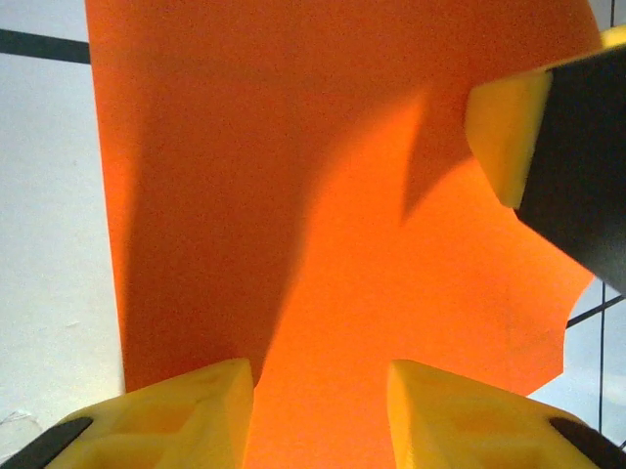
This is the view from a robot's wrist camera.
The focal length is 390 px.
Tell me the distance from the viewpoint to the spot at (245, 354).
(A) 50 mm (B) 96 mm (C) 27 mm (D) 14 mm
B

Which object has the greater depth, the spot at (250, 272) or the spot at (224, 395)?
(A) the spot at (250, 272) (B) the spot at (224, 395)
A

Depth of the spot at (254, 426) from the viewer?
(A) 649 mm (B) 100 mm (C) 348 mm (D) 186 mm
B

How much more distant from the viewpoint is the spot at (550, 310) than the spot at (362, 183)?
(A) 45 mm (B) 67 mm
B

Give me the depth of the spot at (569, 142).
(A) 83 mm (B) 147 mm
A

Between the spot at (550, 310) and the spot at (224, 395), what's the distance?
(A) 167 mm (B) 338 mm (C) 82 mm
A

What's the length of the vector from the spot at (254, 426) to the spot at (250, 272)?
(A) 41 mm (B) 25 mm
A

